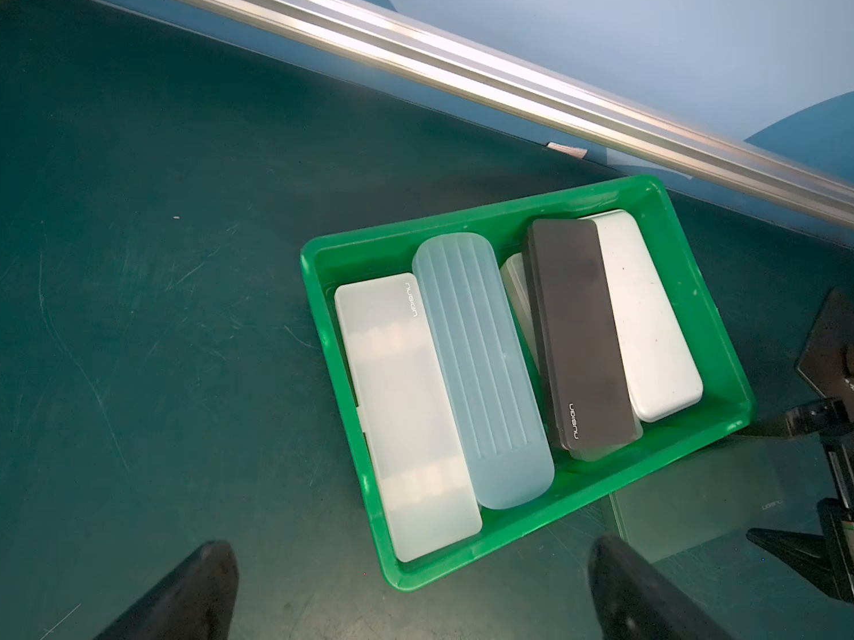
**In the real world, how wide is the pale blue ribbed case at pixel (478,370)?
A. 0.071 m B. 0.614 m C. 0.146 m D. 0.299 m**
A. 0.071 m

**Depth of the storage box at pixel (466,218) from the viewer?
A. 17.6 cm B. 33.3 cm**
B. 33.3 cm

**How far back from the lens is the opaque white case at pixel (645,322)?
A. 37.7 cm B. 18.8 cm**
A. 37.7 cm

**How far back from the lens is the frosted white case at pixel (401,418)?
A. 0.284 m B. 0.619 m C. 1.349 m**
A. 0.284 m

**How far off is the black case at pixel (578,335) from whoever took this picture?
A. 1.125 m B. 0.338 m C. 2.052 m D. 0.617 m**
B. 0.338 m

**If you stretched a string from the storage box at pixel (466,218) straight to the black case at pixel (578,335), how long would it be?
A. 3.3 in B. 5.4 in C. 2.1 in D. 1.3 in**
B. 5.4 in

